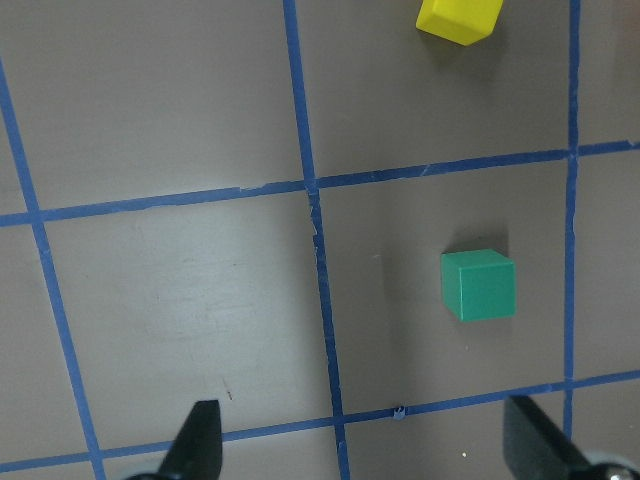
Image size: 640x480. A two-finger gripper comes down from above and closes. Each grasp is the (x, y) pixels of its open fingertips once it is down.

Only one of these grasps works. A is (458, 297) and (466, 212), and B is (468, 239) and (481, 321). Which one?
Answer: B

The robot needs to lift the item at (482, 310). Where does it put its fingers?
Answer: [[471, 321], [476, 238]]

